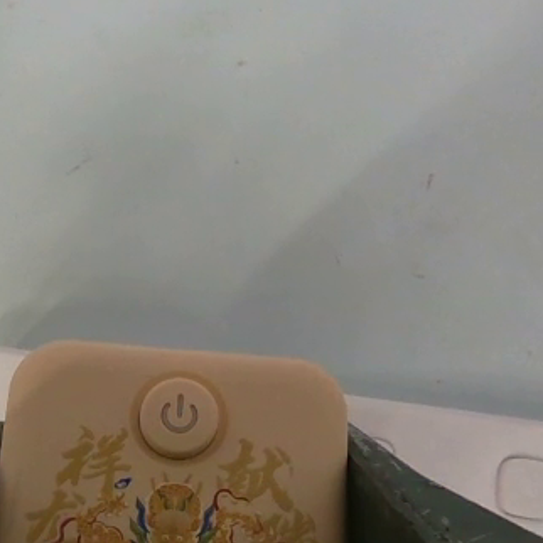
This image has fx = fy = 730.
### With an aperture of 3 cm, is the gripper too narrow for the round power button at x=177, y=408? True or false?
False

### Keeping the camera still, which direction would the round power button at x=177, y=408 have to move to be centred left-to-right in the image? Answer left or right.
Right

